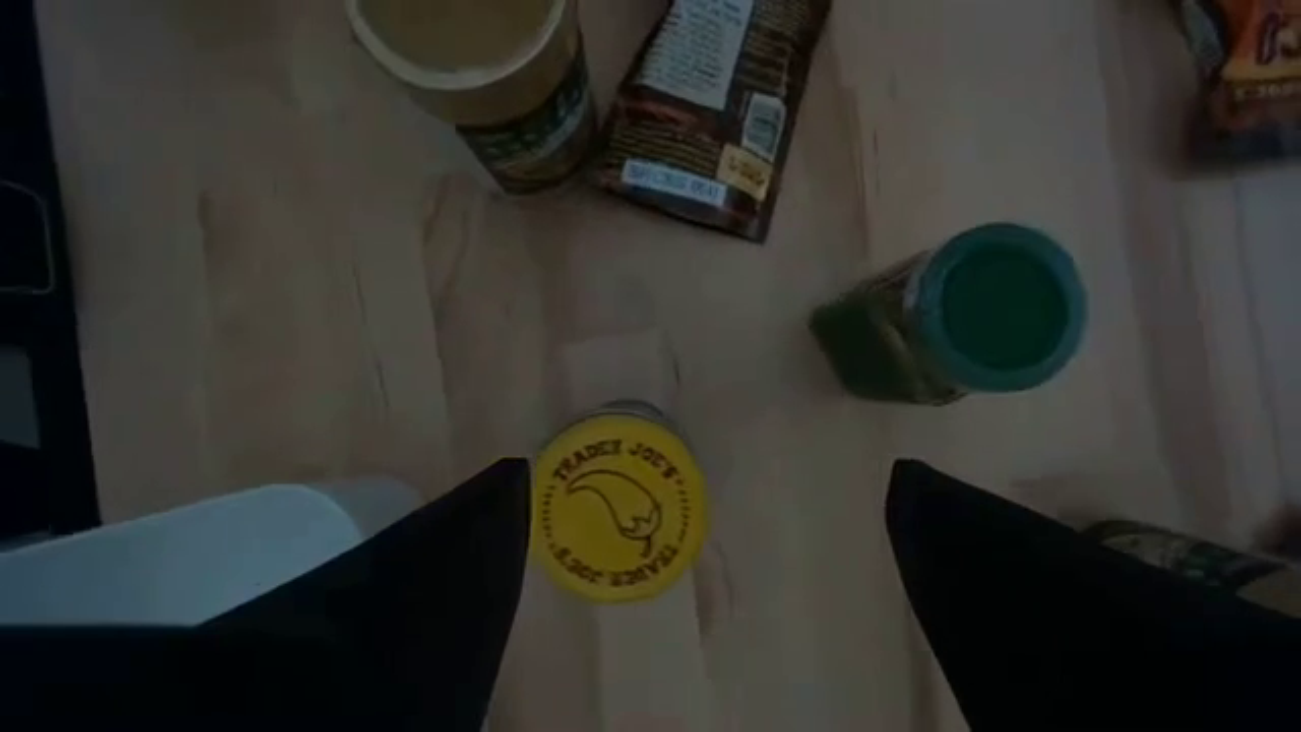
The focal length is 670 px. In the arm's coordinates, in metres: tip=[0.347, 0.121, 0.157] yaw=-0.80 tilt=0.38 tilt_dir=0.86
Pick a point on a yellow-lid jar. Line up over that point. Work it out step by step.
Yellow-lid jar: pixel (616, 507)
Going straight down, the gripper lands at: (695, 424)
Error right in the image ≈ -0.022 m
Error up in the image ≈ -0.014 m
Image right, in the arm's axes = (cos(yaw), sin(yaw)) = (cos(-0.80), sin(-0.80)) = (0.697, -0.717)
Image up, in the arm's axes = (-sin(yaw), cos(yaw)) = (0.717, 0.697)
Move = error right × image right + error up × image up = -0.022 × (0.697, -0.717) + (-0.014) × (0.717, 0.697) = (-0.025, 0.006) m
New position = tip + move = (0.347, 0.121) + (-0.025, 0.006) = (0.322, 0.127) m
Distance to move = √((-0.025)² + 0.006²) = 0.026 m
Lined up before moving (within 0.02 m)? 0.026 ≥ 0.02, so no
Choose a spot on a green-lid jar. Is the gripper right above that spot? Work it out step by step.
Green-lid jar: pixel (978, 312)
Going straight down, the gripper lands at: (695, 424)
Error right in the image ≈ 0.072 m
Error up in the image ≈ 0.036 m
Image right, in the arm's axes = (cos(yaw), sin(yaw)) = (cos(-0.80), sin(-0.80)) = (0.697, -0.717)
Image up, in the arm's axes = (-sin(yaw), cos(yaw)) = (0.717, 0.697)
Move = error right × image right + error up × image up = 0.072 × (0.697, -0.717) + 0.036 × (0.717, 0.697) = (0.076, -0.027) m
New position = tip + move = (0.347, 0.121) + (0.076, -0.027) = (0.423, 0.094) m
Distance to move = √(0.076² + (-0.027)²) = 0.081 m
Lined up (within 0.02 m)? 0.081 ≥ 0.02, so no
